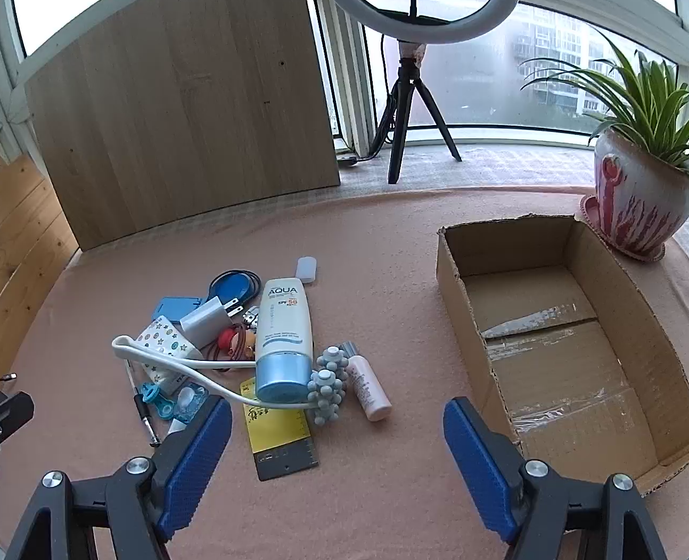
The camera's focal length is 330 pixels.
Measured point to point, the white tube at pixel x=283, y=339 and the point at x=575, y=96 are 75.5cm apart.
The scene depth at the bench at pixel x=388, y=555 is 15.9cm.
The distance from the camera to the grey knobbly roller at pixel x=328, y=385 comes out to 21.4cm.
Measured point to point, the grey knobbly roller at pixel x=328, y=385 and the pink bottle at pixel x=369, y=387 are 3.8cm apart.
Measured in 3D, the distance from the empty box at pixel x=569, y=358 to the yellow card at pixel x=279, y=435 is 25.8cm.
